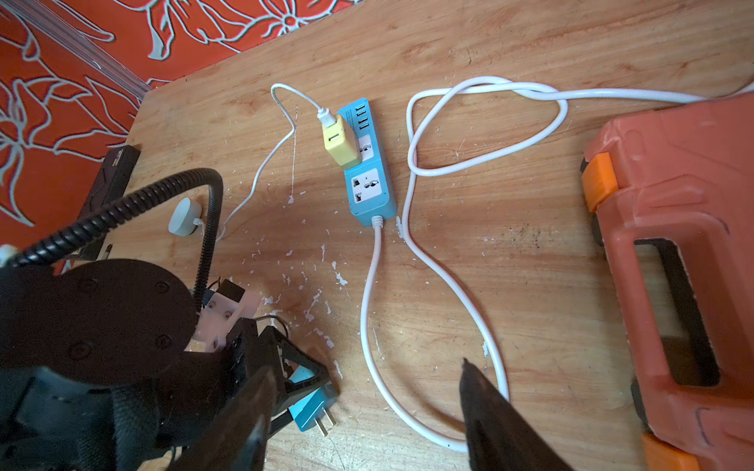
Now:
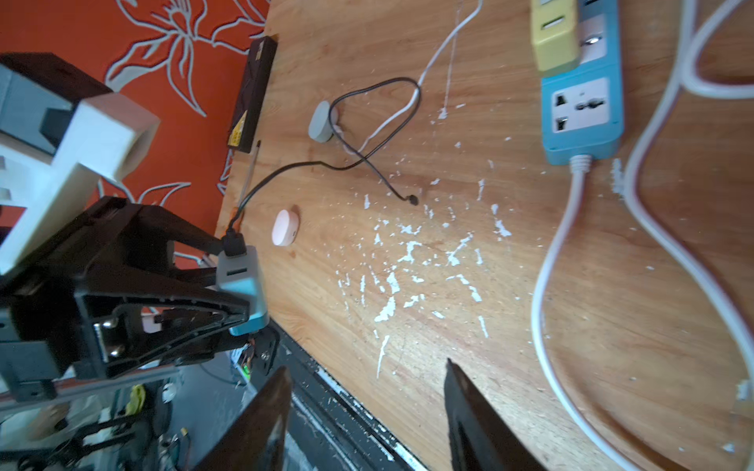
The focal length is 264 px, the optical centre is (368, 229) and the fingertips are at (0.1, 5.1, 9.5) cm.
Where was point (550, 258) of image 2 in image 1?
[366, 290]
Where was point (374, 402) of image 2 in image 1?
out of view
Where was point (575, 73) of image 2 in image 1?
[361, 166]
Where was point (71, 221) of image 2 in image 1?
out of view
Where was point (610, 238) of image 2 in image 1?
[404, 268]
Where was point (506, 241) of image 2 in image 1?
[345, 288]
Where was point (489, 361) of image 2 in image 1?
[346, 401]
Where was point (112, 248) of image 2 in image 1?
out of view
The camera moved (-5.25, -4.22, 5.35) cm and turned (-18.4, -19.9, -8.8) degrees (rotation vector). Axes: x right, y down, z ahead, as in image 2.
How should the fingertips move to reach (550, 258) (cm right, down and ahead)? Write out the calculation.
Same point in image 1: (366, 290)
Lens distortion: small
With the camera's turn undone = (366, 290) rotated by (18.4, 19.9, 8.8) degrees = (458, 211)
Parallax in x = 458 - 550 = -92 px
Pixels from centre = 458 - 368 = 90 px
Depth = (focal length · move right - pixels from centre · move ahead) / parallax = (264 · (-5.25) - 90 · 5.35) / (-92) = (-1386 - 481.5) / (-92) = -1867.5 / (-92) = 20.3 cm
Right of the camera ≈ 14.0 cm
Down from the camera ≈ 2.0 cm
Offset = (right, down, depth) - fingertips = (14.0, 2.0, 20.3) - (0.1, 5.1, 9.5) = (13.9, -3.1, 10.8) cm
Between the fingers? no
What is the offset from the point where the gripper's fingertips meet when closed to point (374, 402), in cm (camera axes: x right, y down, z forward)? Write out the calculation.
Same point in image 1: out of view, so can't triangulate
Depth ≈ 31.6 cm
Right of the camera ≈ 0.7 cm
Down from the camera ≈ 19.4 cm
Offset = (right, down, depth) - fingertips = (0.7, 19.4, 31.6) - (0.1, 5.1, 9.5) = (0.6, 14.3, 22.1) cm
Between the fingers? no
